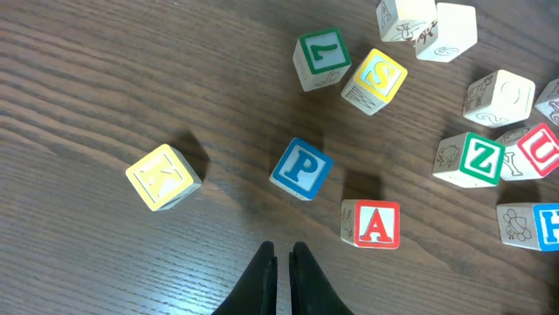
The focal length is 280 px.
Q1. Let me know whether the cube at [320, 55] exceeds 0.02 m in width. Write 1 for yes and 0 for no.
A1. 1

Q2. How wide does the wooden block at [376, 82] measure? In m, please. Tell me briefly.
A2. Looks like 0.030 m.

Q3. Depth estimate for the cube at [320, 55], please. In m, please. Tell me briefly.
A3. 0.192 m.

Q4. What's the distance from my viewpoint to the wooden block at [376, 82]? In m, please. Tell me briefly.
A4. I'd estimate 0.193 m.

